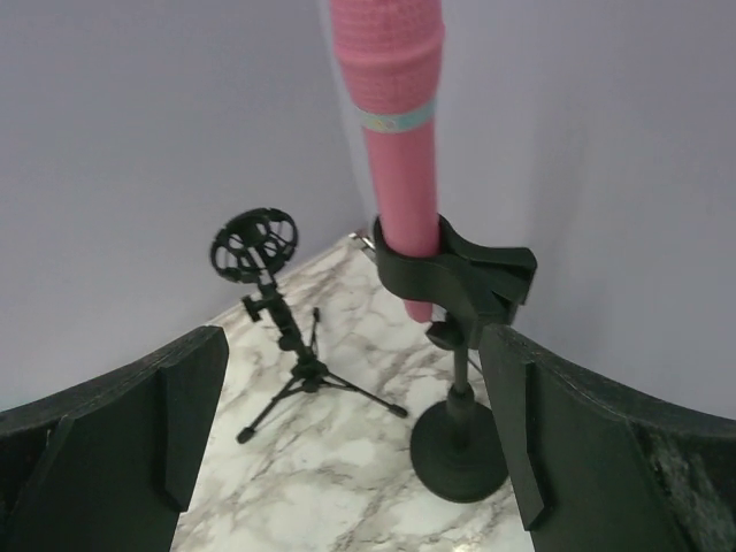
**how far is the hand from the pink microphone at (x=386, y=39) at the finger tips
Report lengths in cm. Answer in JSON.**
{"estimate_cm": 10.9}

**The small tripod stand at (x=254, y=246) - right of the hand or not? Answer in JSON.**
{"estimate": false}

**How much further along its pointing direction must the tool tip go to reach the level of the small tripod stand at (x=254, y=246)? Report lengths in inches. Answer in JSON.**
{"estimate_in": 9.4}

